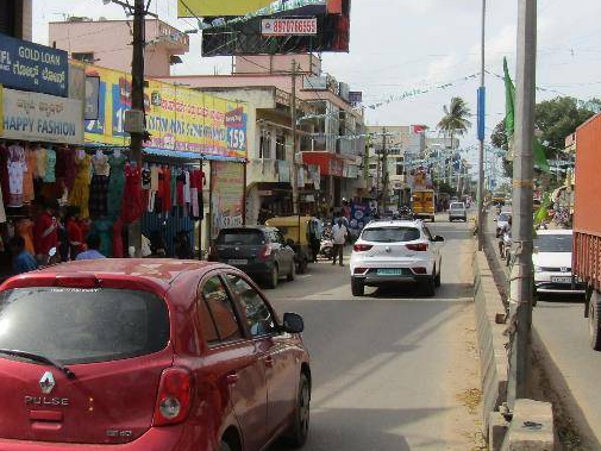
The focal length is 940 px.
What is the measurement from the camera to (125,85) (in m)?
24.6

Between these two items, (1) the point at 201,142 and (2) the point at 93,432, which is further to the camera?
(1) the point at 201,142

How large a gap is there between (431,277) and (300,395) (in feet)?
45.9

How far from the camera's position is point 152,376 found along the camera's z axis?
15.9 ft

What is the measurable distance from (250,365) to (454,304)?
47.2ft

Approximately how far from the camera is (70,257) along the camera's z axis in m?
17.9

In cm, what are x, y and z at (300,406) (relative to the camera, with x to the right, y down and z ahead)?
(0, 144, 750)

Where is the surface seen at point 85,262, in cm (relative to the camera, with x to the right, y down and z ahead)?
(-138, 24, 593)

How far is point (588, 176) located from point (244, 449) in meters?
10.1

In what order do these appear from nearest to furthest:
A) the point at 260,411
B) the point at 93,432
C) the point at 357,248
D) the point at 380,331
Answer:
the point at 93,432 < the point at 260,411 < the point at 380,331 < the point at 357,248

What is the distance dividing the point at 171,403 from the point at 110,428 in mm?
343

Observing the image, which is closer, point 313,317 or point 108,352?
point 108,352

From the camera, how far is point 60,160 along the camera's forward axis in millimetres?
18056

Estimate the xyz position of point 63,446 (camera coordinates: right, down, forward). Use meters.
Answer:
(-1.23, 1.15, 4.81)

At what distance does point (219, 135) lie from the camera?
32.7 metres

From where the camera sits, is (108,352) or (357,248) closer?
(108,352)

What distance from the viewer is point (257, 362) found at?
614 cm

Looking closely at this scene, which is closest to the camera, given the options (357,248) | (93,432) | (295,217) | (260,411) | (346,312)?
(93,432)

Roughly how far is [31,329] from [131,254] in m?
15.6

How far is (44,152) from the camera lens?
17.1 metres

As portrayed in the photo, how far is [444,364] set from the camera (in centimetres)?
1213

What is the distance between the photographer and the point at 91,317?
5.12m

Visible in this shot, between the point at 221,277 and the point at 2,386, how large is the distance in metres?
1.74
